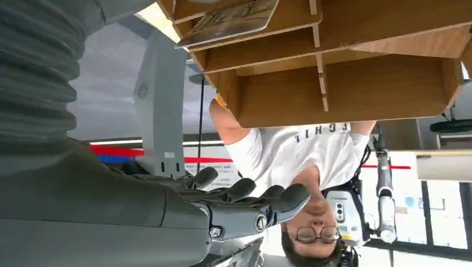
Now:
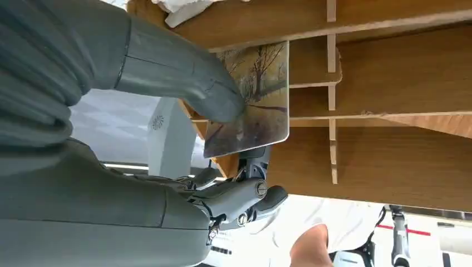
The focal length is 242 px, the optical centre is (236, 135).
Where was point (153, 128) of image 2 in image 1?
[139, 97]
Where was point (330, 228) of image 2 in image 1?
[321, 168]
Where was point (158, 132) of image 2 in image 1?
[145, 101]
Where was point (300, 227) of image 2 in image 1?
[294, 170]
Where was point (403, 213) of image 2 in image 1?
[386, 151]
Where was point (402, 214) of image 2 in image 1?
[385, 152]
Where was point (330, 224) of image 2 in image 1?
[321, 164]
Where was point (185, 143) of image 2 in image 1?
[174, 108]
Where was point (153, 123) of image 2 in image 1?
[138, 92]
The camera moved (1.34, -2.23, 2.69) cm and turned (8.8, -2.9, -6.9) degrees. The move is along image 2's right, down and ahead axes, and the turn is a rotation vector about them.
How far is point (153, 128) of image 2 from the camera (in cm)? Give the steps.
Match in image 1: (139, 97)
Lens distortion: small
With the camera's turn undone = (139, 97) rotated by (-8.8, 2.9, 6.9) degrees = (157, 125)
Shift in x = 157 - 153 = 4 px, too small to triangulate
Depth by eye ≈ 136.2 cm
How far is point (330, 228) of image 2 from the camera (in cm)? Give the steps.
Match in image 1: (321, 168)
Lens distortion: small
With the camera's turn undone = (321, 168) rotated by (-8.8, 2.9, 6.9) degrees = (331, 219)
Shift in y = 219 - 228 = -9 px, too small to triangulate
Depth by eye ≈ 78.9 cm
